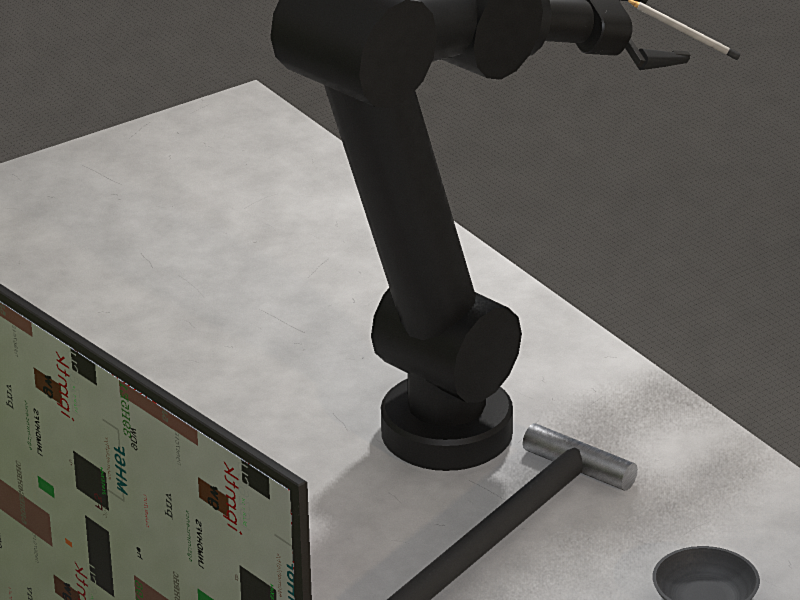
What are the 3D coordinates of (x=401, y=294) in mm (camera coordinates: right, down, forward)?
(1, -5, 2666)

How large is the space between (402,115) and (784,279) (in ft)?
7.817

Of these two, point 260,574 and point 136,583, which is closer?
point 260,574

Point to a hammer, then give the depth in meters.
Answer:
(521,505), 2.667 meters

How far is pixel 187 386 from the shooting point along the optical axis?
2.878 metres

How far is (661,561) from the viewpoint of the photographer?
259.4 cm

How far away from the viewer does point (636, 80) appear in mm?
5397

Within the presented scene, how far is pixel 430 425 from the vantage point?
2755 millimetres

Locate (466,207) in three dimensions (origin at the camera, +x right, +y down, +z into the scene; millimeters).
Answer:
(112, -156, 5021)

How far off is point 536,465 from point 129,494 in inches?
25.44

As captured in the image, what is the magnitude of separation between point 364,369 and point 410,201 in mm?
361

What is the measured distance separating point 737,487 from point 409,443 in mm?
304

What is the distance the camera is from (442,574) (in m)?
2.586

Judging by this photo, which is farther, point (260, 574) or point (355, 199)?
point (355, 199)

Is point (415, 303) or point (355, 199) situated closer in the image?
point (415, 303)

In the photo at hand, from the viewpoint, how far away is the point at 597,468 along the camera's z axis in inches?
107.15

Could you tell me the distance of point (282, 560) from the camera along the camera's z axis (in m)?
2.072

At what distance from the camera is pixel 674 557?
2.603 metres
